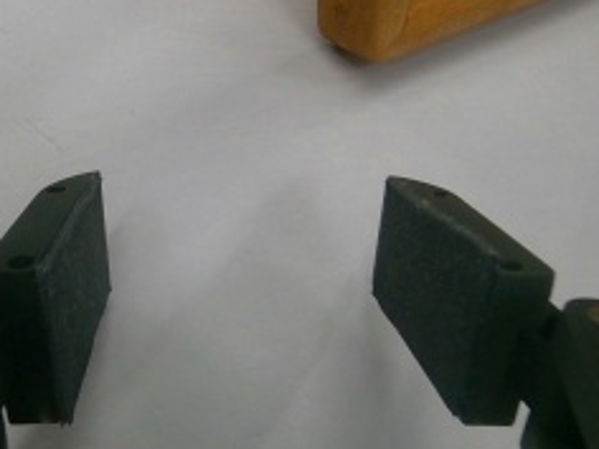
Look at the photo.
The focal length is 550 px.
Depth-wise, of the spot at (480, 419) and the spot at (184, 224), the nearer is the spot at (480, 419).
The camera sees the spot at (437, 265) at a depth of 7.8 cm.
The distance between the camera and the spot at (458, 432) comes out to 11.4 cm.
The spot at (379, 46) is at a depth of 14.2 cm.
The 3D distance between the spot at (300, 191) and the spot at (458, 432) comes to 5.9 cm.
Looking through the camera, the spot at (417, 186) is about 9.1 cm away.
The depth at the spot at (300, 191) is 12.9 cm.
